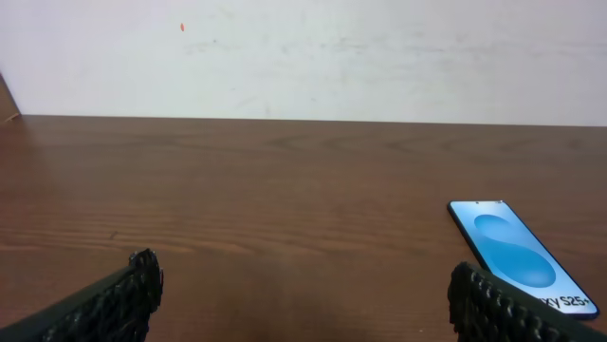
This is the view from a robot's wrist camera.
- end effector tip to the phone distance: 0.310m
